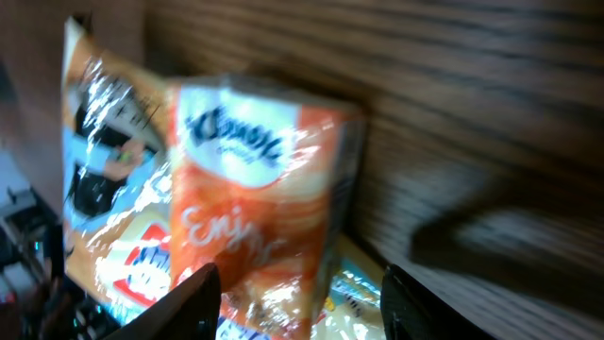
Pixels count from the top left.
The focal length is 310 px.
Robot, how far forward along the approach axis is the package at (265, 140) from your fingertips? ~0.005 m.
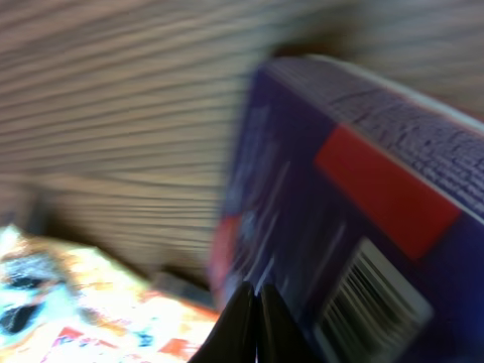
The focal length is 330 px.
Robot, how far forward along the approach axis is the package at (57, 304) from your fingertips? ~0.093 m.
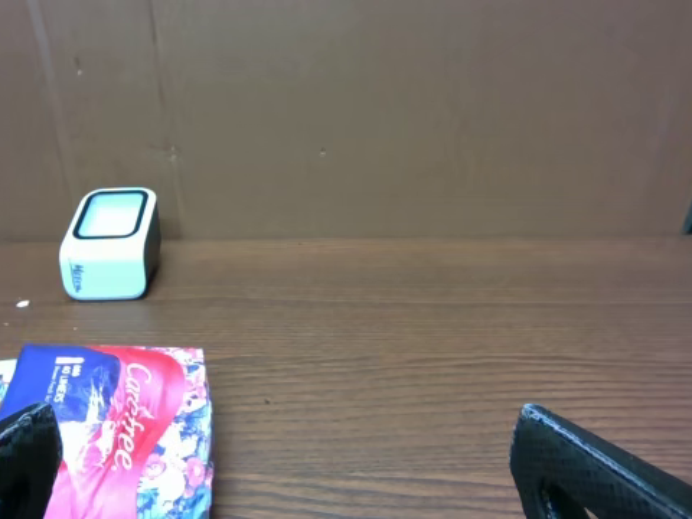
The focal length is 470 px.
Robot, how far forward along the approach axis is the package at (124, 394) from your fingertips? ~0.144 m.
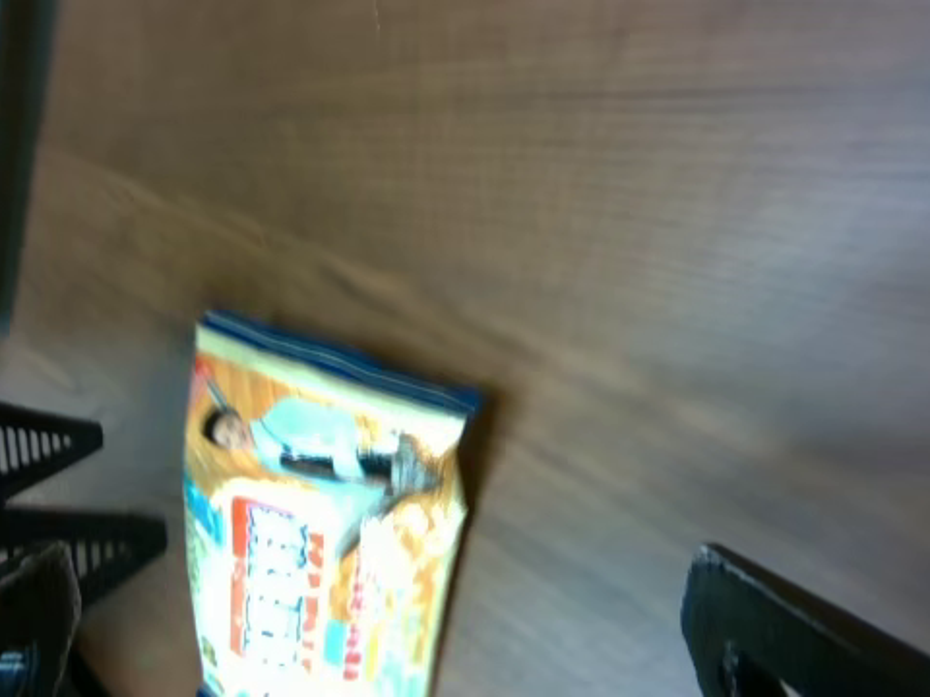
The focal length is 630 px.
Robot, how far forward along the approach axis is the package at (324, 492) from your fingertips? ~0.132 m.
